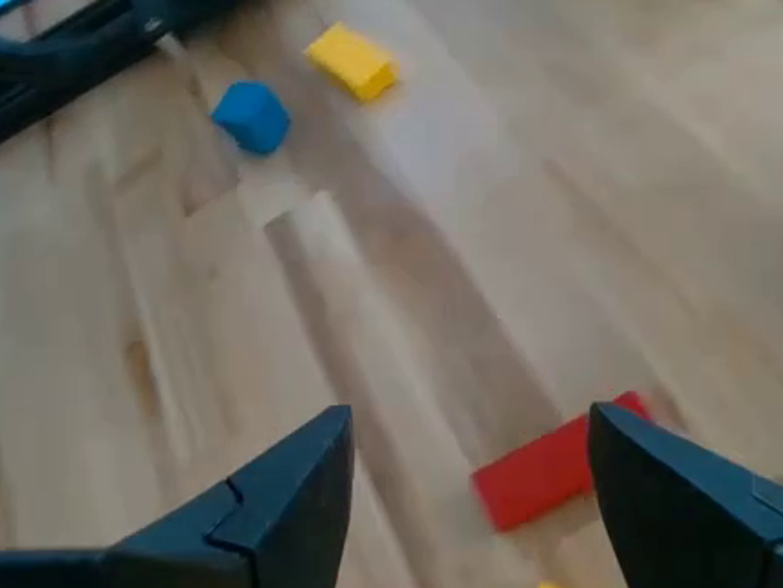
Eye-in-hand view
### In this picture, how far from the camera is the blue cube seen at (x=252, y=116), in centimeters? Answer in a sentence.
From the lens, the blue cube seen at (x=252, y=116) is about 35.2 centimeters away.

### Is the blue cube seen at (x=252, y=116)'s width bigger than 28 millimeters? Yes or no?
yes

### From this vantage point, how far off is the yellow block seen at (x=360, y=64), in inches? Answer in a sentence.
The yellow block seen at (x=360, y=64) appears at a camera distance of 14.4 inches.

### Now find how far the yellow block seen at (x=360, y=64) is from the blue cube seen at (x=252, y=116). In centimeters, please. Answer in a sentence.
Measured in 3D, the distance from the blue cube seen at (x=252, y=116) to the yellow block seen at (x=360, y=64) is 7.5 centimeters.

